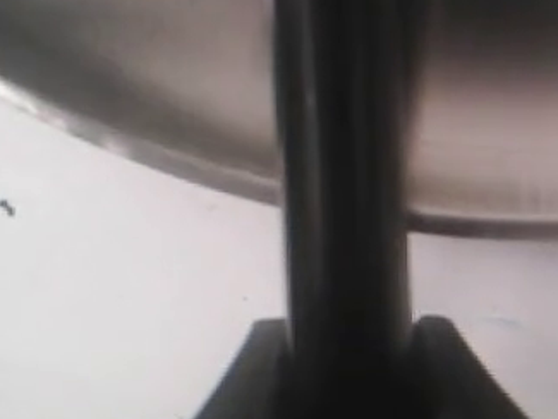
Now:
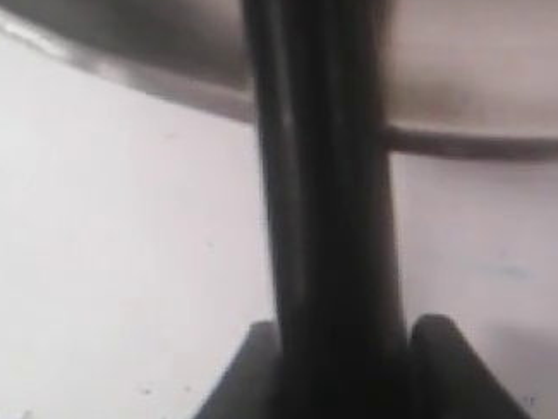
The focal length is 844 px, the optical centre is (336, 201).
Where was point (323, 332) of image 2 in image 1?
moved
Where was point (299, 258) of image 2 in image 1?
moved
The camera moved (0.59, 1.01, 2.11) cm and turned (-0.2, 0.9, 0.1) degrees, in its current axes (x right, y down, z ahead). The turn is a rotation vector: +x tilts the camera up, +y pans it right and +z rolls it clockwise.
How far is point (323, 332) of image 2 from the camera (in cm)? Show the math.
In image 1: it moved, so can't triangulate
Depth by eye: about 10.3 cm
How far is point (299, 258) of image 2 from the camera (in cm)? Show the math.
In image 1: it moved, so can't triangulate
Depth by eye: about 10.3 cm
